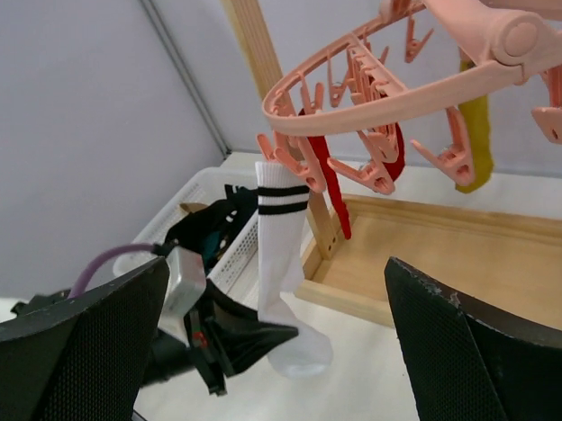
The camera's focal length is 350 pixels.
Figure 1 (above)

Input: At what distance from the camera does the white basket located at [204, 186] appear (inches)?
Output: About 35.6 in.
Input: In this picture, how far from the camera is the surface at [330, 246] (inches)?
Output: About 26.9 in.
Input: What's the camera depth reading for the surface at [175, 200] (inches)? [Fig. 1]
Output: About 33.5 in.
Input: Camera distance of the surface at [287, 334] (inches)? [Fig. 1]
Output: About 14.6 in.
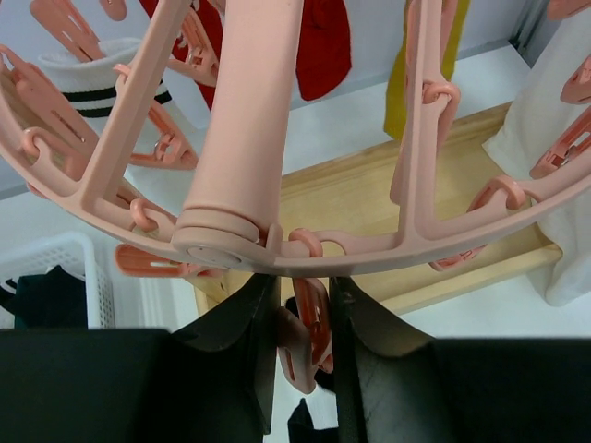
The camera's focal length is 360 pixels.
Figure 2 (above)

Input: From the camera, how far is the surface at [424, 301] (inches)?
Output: About 17.4 in.
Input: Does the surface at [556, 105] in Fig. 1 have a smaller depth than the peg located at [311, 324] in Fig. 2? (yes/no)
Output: No.
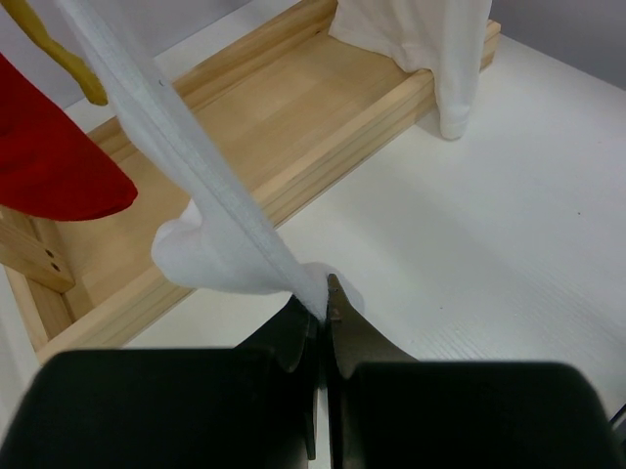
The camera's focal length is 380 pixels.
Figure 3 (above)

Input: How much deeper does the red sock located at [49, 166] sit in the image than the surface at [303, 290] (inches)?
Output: About 5.4 in.
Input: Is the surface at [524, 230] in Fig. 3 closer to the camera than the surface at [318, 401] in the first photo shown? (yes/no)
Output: Yes.
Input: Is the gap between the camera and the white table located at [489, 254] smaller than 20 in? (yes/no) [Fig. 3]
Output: Yes.
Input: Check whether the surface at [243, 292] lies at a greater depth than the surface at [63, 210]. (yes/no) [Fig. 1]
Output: No.
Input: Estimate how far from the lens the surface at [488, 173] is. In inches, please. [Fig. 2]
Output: About 21.5 in.
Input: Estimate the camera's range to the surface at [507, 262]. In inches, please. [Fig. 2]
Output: About 17.4 in.
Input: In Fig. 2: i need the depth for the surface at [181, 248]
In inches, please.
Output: About 4.1 in.
